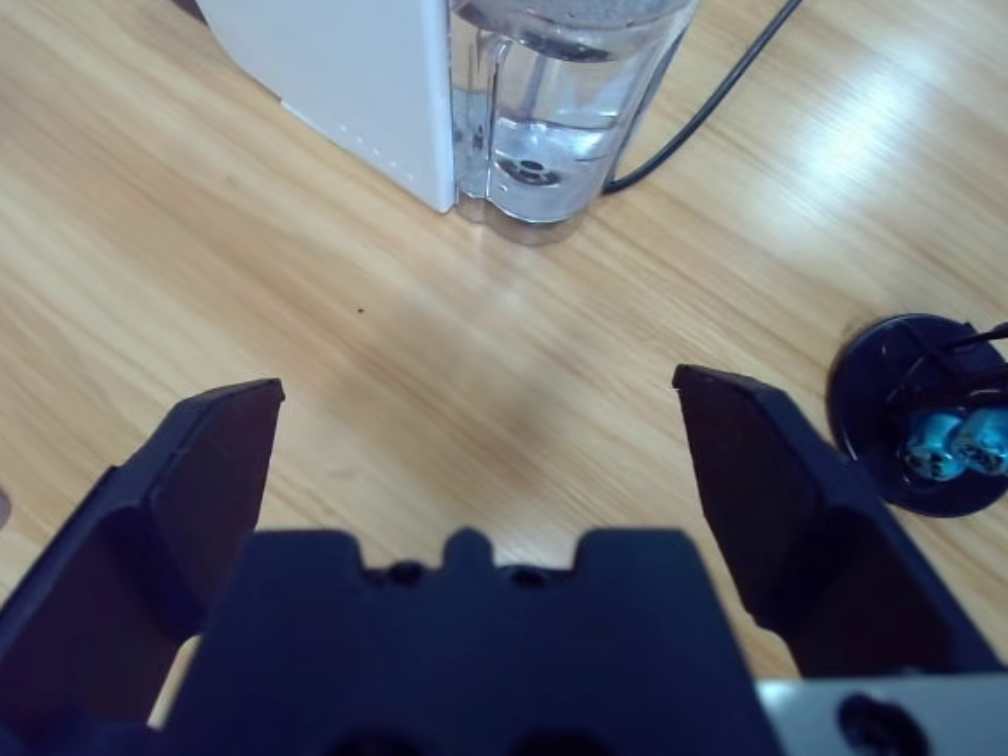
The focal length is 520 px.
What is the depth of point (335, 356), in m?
0.288
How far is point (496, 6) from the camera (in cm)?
16.4
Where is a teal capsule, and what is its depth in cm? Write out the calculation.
Pixel: (931, 457)
Endpoints: (933, 412), (933, 480)
Apparent size = 480 - 412 = 68 px
Actual size ≈ 3.3 cm
Distance = focal length · actual size / apparent size = 520 · 3.3 / 68 = 25.2 cm
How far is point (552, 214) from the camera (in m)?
0.269
